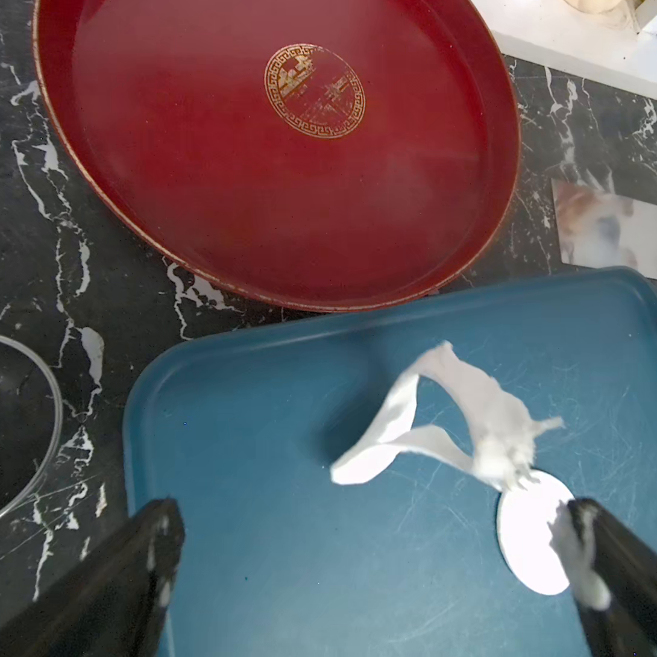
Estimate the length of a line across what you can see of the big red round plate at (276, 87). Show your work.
Real span ~ 29.2 cm
Opposite edges: (54, 124), (518, 124)
Span in the image = 518 - 54 = 464 px
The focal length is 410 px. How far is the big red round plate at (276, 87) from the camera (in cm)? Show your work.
Distance from the camera = focal length * real span / span in the image = 410 * 29.2 / 464 = 25.8 cm
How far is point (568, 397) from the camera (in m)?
0.284
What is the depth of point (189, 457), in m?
0.199
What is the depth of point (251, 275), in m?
0.230
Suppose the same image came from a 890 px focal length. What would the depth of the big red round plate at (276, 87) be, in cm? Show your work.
Distance from the camera = focal length * real span / span in the image = 890 * 29.2 / 464 = 56.0 cm
